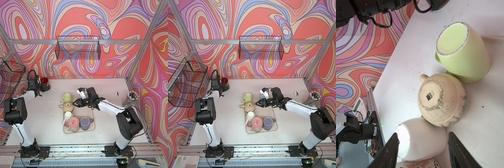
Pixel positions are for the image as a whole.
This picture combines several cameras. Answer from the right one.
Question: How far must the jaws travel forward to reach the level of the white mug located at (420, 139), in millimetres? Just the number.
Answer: 47

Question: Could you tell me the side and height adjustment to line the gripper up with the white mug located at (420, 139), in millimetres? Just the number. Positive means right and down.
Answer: [0, 72]

